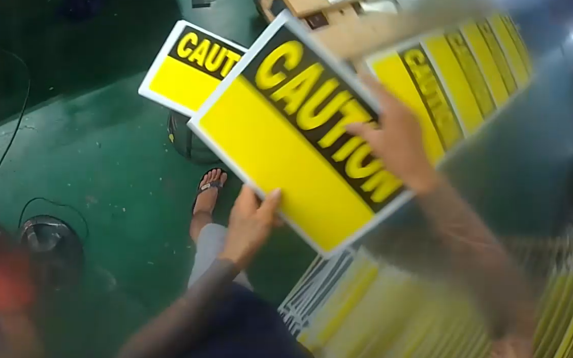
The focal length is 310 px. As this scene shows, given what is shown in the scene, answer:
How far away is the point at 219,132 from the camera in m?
0.514

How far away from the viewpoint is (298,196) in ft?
1.715

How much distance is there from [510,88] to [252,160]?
1.114 meters

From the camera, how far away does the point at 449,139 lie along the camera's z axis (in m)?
0.850

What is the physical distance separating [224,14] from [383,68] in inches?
44.13

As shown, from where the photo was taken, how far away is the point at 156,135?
1402mm

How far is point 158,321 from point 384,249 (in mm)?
860

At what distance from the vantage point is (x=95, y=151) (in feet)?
4.312

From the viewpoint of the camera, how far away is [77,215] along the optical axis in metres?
1.278

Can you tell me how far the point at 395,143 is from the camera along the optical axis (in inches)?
15.68

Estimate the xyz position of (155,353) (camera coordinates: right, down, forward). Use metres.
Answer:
(-0.163, 0.246, 0.352)

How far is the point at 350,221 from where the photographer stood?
522 millimetres

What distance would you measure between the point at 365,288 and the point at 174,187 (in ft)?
3.185

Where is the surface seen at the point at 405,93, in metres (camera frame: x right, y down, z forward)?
(0.333, -0.221, 0.791)

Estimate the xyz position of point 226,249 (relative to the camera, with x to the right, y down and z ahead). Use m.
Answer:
(-0.086, 0.105, 0.448)

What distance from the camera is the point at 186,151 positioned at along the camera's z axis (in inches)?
54.99
